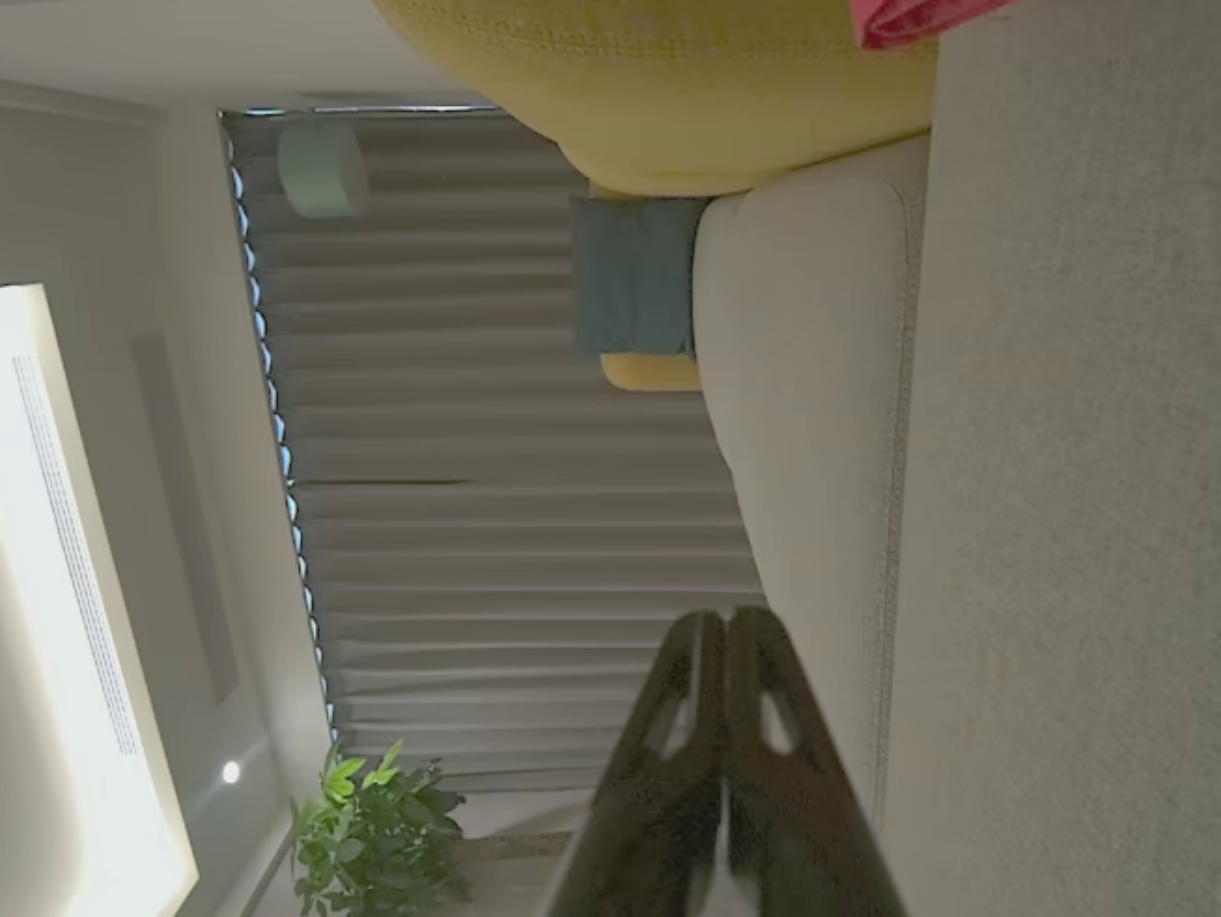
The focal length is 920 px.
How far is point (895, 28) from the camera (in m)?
0.218
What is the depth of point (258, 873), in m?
3.929
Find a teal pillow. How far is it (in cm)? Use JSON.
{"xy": [646, 264], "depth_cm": 273.0}
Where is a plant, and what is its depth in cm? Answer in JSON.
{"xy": [372, 830], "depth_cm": 349.4}
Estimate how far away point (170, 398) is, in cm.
360.9
